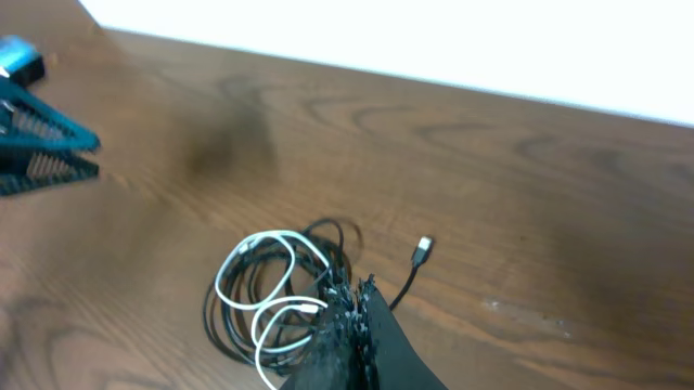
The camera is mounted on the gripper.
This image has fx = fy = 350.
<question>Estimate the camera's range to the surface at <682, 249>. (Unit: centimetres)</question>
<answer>Approx. 36.2 centimetres</answer>
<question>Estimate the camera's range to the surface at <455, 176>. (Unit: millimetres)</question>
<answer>Approx. 459 millimetres</answer>
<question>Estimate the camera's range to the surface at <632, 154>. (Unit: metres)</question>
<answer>Approx. 0.427 metres</answer>
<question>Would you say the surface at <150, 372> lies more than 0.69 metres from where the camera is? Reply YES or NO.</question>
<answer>NO</answer>
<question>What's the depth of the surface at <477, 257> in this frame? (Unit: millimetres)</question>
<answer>Approx. 399 millimetres</answer>
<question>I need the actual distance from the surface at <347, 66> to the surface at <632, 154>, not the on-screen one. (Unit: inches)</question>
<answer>Approx. 16.9 inches</answer>
